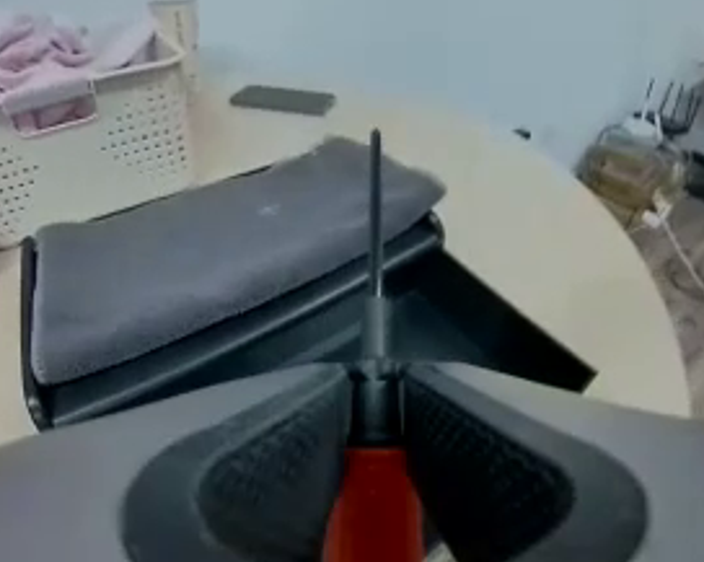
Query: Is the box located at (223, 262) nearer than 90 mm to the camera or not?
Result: No.
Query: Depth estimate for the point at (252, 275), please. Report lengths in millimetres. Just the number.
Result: 196
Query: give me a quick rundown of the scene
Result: The gripper is holding a thin metal-shafted tool with a red handle over a pale round-edged table. On the table are a dark tray with a grey cloth over it, a white basket of pink fabric and a flat dark rectangular object. There's some clutter and a white cable off to the right.
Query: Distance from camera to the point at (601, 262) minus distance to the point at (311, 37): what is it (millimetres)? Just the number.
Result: -403
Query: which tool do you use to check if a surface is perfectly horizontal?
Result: A spirit level
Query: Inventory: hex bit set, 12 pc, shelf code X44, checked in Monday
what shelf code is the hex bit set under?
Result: X44
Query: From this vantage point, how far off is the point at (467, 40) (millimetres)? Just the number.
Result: 871
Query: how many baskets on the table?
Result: One
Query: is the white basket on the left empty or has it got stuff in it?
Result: Has pink fabric in it
